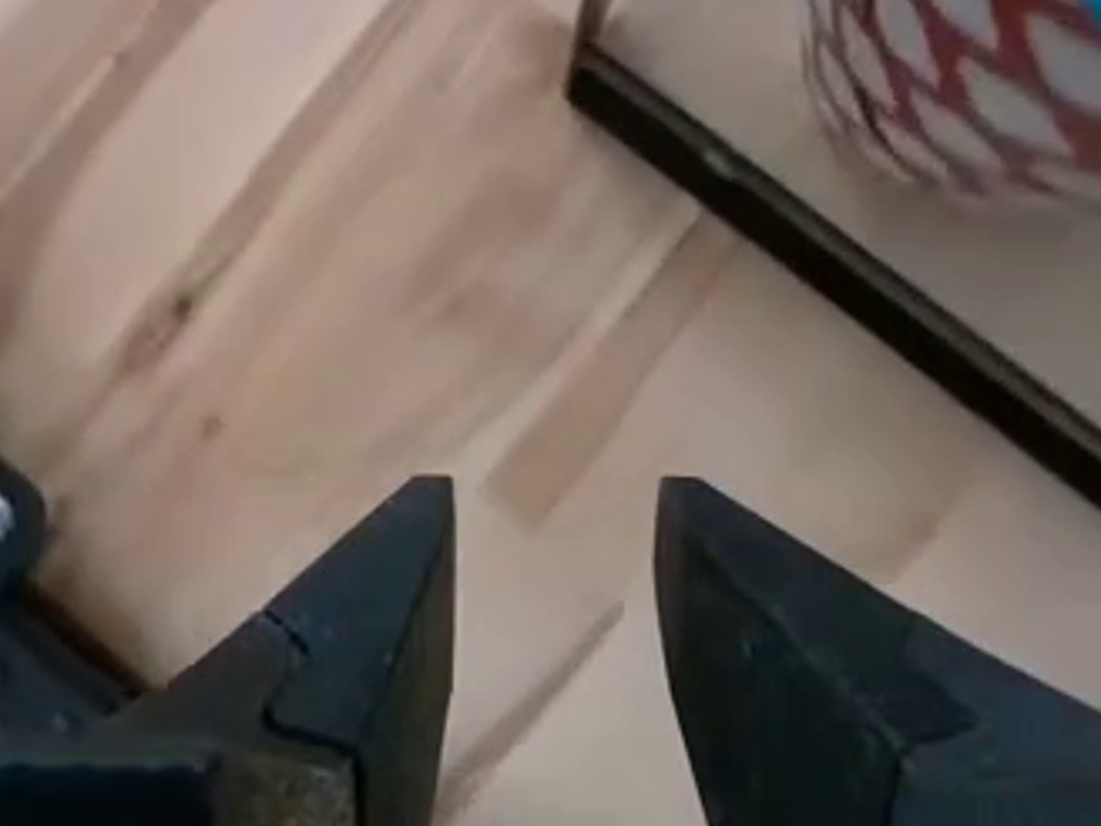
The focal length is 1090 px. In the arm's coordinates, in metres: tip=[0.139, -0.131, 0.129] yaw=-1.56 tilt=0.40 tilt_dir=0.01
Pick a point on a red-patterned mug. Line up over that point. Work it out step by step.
Red-patterned mug: pixel (1048, 65)
Going straight down, the gripper lands at: (517, 450)
Offset right in the image ≈ 0.051 m
Offset up in the image ≈ 0.047 m
Image right, in the arm's axes = (cos(yaw), sin(yaw)) = (cos(-1.56), sin(-1.56)) = (0.011, -1.000)
Image up, in the arm's axes = (-sin(yaw), cos(yaw)) = (1.000, 0.011)
Move = offset right × image right + offset up × image up = 0.051 × (0.011, -1.000) + 0.047 × (1.000, 0.011) = (0.048, -0.050) m
New position = tip + move = (0.139, -0.131) + (0.048, -0.050) = (0.187, -0.181) m
Distance to move = √(0.048² + (-0.050)²) = 0.069 m
Lined up before the move (within 0.02 m)? 0.069 ≥ 0.02, so no
